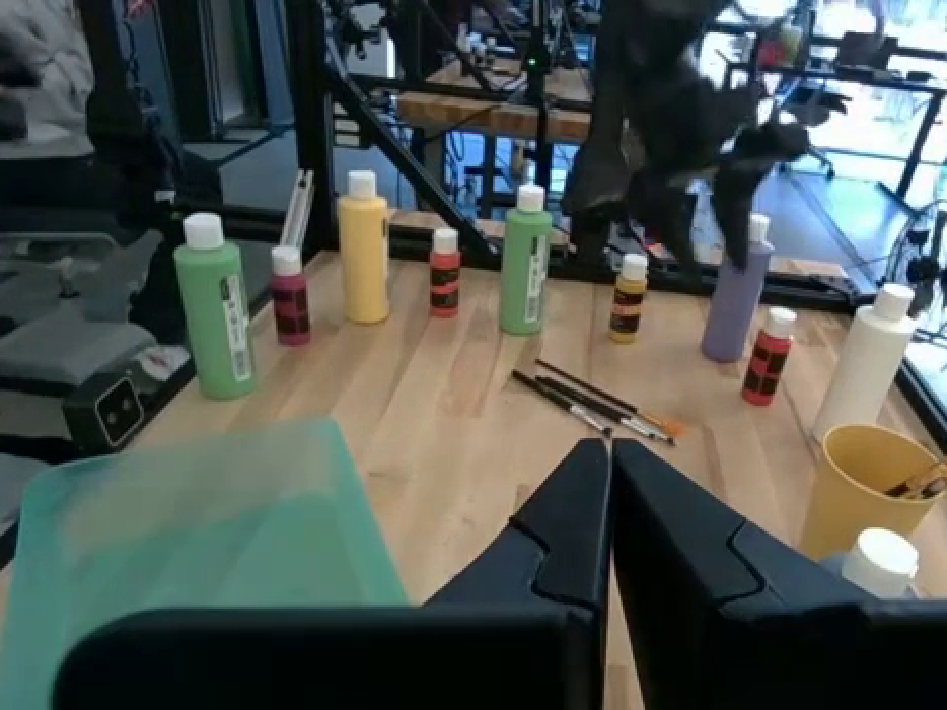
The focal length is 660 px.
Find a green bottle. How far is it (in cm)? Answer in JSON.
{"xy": [209, 266], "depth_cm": 53.3}
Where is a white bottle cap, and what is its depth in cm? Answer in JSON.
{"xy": [881, 564], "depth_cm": 28.4}
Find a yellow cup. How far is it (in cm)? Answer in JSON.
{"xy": [872, 455], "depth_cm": 47.7}
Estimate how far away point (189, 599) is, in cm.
41.6
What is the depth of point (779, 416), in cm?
66.7
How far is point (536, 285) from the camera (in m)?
0.723
